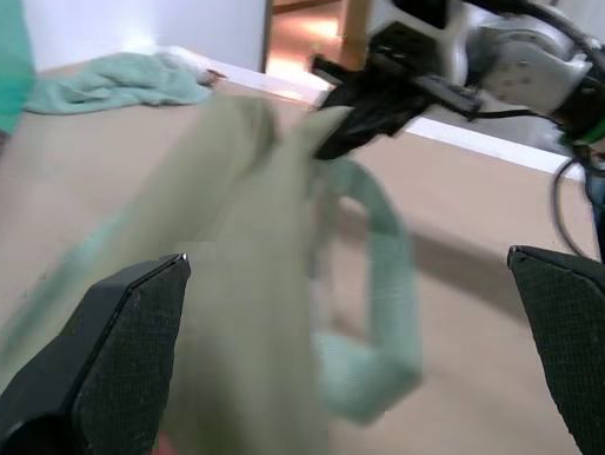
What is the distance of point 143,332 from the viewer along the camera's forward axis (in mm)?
77

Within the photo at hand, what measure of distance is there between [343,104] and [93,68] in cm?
49.6

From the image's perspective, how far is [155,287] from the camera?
0.085m

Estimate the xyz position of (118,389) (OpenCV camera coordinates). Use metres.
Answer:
(-0.027, 0.024, 0.067)

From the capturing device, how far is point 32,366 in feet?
0.206

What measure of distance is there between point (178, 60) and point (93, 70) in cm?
12.4

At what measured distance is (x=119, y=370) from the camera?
0.068 meters

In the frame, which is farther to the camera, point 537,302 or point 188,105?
point 188,105

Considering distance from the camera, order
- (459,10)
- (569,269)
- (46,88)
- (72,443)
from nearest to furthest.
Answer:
(72,443)
(569,269)
(459,10)
(46,88)

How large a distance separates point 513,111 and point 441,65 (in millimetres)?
80

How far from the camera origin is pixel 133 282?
8.0 centimetres

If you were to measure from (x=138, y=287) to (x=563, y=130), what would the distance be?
1.089 ft

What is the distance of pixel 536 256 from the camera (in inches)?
3.68

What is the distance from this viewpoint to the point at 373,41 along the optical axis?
0.940ft

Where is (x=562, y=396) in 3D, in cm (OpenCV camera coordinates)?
(4.6, 3.0, 8.0)

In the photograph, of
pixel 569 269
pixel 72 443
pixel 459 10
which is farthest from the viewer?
pixel 459 10

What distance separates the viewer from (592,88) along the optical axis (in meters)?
0.294

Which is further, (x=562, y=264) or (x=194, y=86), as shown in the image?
(x=194, y=86)

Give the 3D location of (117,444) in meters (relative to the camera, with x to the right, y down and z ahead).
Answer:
(-0.026, 0.031, 0.065)

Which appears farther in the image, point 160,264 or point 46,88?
point 46,88

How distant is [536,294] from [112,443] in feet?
0.264

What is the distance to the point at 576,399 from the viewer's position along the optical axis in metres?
0.076

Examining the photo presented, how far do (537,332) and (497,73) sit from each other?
0.261 m
